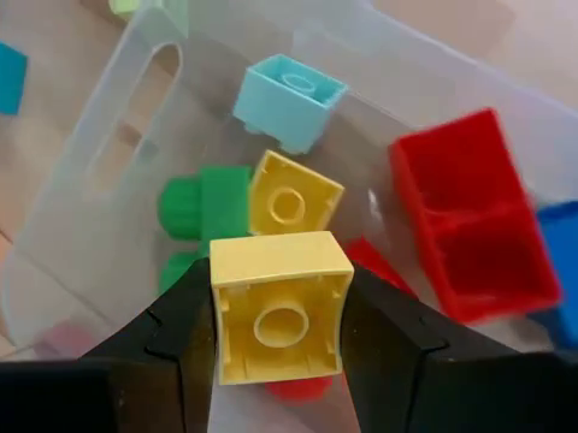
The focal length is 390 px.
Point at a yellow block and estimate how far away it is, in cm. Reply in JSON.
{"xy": [282, 274], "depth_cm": 8.7}
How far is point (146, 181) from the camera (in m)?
0.192
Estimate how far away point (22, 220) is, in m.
0.205
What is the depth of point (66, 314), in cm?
20.1
